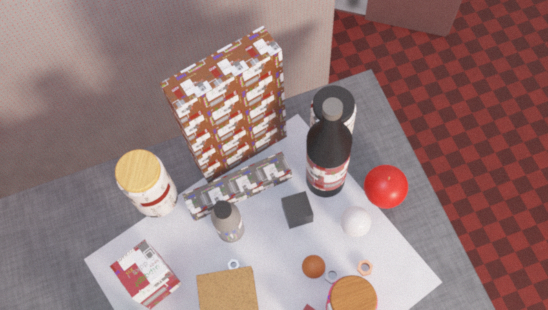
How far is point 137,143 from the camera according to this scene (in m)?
1.595

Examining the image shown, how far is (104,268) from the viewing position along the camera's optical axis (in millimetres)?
1074

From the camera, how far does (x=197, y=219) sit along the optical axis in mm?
1100

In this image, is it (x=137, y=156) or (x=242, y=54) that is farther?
(x=137, y=156)

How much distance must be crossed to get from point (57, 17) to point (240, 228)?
0.521 m

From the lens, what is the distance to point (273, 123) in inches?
42.19

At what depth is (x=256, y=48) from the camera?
2.879ft

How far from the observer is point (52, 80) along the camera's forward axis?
1229 millimetres

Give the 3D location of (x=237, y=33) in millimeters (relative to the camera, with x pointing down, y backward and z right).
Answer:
(-277, -1317, -83)

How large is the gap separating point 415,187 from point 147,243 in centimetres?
51.3

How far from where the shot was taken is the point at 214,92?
865 millimetres

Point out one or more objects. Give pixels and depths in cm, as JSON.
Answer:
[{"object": "cube", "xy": [297, 210], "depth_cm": 105.1}, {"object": "box", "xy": [145, 275], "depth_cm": 93.9}, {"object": "bottle", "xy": [227, 221], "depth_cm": 98.8}, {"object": "ball", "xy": [355, 221], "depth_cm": 103.0}]

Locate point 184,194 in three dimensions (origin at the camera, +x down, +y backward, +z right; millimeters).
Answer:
(75, -1082, -168)

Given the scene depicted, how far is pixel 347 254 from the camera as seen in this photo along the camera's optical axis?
1.063 metres

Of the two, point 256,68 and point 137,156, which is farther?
point 137,156

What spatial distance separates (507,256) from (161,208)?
4.512 ft

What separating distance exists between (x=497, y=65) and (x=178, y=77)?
175.4 cm

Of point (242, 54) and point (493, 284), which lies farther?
point (493, 284)
